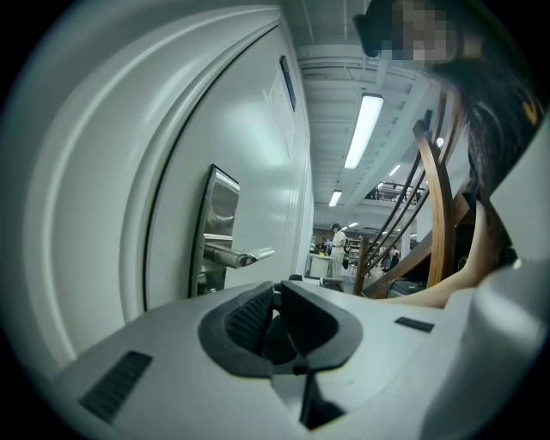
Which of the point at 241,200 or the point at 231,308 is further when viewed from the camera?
the point at 241,200

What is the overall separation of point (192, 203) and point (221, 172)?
0.07m

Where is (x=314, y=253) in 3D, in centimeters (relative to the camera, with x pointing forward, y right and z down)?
(339.7, 107.1, 92.8)

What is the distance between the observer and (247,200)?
28.0 centimetres

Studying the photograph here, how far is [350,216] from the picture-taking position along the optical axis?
14.156 ft

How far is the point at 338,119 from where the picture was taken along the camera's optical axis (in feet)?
4.24

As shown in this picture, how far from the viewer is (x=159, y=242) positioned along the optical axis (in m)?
0.11

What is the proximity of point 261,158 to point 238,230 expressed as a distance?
197 mm

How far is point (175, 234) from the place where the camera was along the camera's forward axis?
132 mm

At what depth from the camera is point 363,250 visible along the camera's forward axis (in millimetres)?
2420

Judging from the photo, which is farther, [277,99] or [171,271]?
[277,99]

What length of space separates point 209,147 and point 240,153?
8.1 cm

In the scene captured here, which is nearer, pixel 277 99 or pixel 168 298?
pixel 168 298

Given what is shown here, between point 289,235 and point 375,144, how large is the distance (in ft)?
6.71

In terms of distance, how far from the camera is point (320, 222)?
4572mm

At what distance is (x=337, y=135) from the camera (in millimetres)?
1569

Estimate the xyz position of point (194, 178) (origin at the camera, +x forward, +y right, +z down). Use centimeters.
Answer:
(14.9, -10.5, -5.3)

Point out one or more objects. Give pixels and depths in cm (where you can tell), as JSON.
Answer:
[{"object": "plate", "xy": [214, 227], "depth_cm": 17.9}, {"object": "wooden stair rail", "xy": [438, 197]}]
